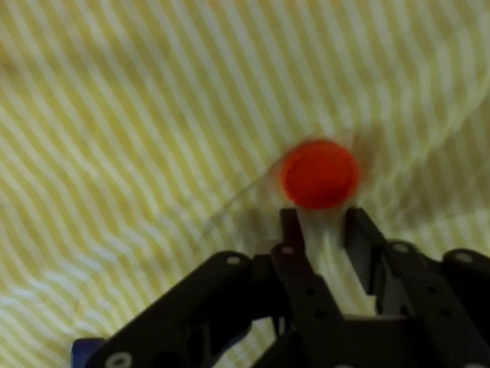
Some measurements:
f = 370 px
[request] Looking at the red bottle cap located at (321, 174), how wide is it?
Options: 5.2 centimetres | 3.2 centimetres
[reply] 3.2 centimetres
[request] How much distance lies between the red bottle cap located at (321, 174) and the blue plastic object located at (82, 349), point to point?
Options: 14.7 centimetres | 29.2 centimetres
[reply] 14.7 centimetres
